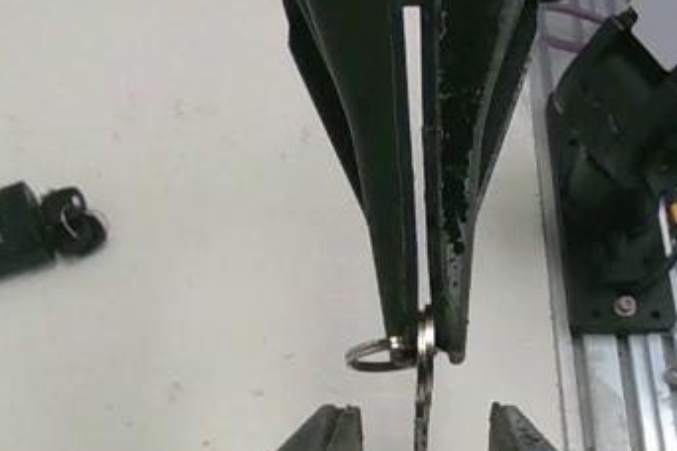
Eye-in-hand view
Given the gripper's current pointing direction, how far ahead of the fingertips is the black padlock?
A) 18.1 cm
B) 26.9 cm
-> B
Which way is the black padlock from the gripper, left or right?
A) left
B) right
-> A
